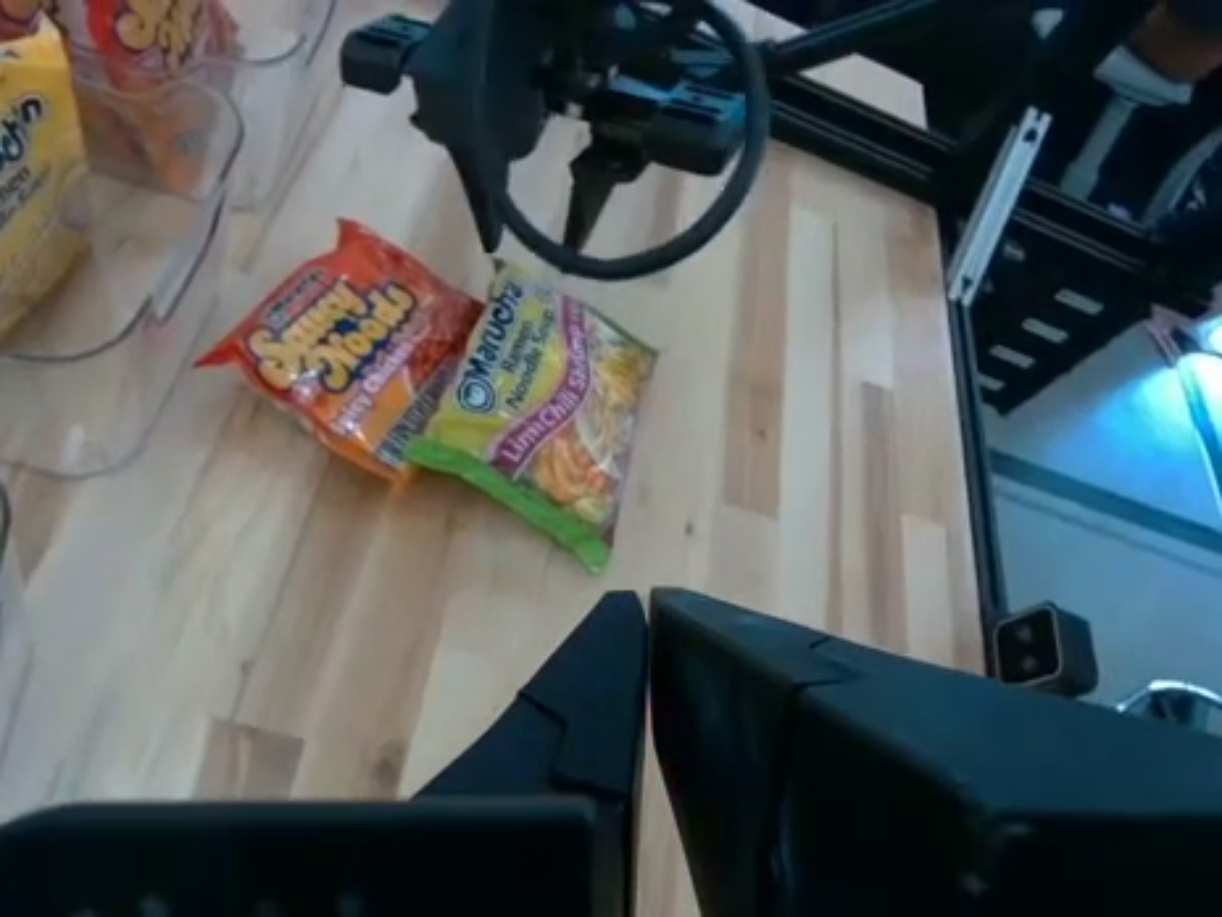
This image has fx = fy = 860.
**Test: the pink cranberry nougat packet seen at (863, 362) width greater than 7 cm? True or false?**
I can't tell, because I don't see any pink cranberry nougat packet.

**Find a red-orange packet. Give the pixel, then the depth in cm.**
(346, 349), 42 cm

